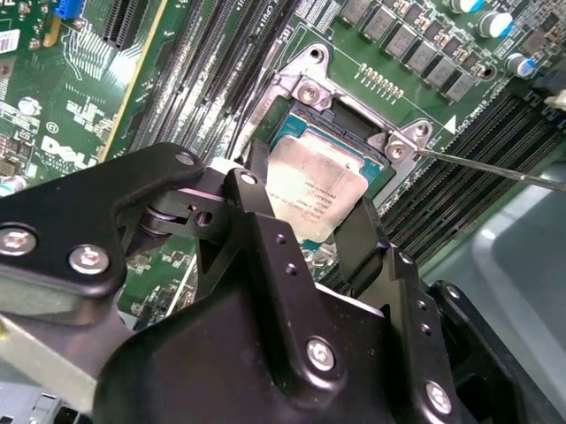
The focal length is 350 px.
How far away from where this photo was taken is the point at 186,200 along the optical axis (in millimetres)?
103

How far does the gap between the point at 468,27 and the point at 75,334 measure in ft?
0.513

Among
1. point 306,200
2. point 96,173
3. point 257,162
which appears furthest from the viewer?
point 306,200

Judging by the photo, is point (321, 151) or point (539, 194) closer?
point (321, 151)

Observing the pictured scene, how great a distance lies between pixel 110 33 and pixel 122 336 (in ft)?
0.365

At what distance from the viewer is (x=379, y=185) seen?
16.7 cm

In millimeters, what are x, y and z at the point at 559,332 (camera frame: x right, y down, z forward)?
(104, 47, 130)

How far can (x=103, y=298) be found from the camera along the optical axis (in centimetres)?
6.1

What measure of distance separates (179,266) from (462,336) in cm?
14.8

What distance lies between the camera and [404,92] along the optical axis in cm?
14.4

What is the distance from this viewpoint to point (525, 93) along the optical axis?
13.3cm

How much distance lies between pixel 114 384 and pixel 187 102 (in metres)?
0.119

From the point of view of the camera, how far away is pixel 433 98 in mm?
146

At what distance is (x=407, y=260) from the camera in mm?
126

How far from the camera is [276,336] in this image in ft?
0.217

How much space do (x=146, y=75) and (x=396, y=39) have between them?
0.093m

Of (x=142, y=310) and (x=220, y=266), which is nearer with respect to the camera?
(x=220, y=266)

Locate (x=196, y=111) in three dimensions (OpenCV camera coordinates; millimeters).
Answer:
(-36, -41, 149)

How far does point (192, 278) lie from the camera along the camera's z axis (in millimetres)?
206

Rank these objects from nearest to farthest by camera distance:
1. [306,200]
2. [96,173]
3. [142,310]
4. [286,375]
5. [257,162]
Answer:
1. [286,375]
2. [96,173]
3. [257,162]
4. [306,200]
5. [142,310]

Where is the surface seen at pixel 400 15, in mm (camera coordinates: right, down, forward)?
(44, -72, 129)

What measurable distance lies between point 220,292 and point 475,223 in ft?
0.494

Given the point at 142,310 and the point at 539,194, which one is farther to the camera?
the point at 142,310
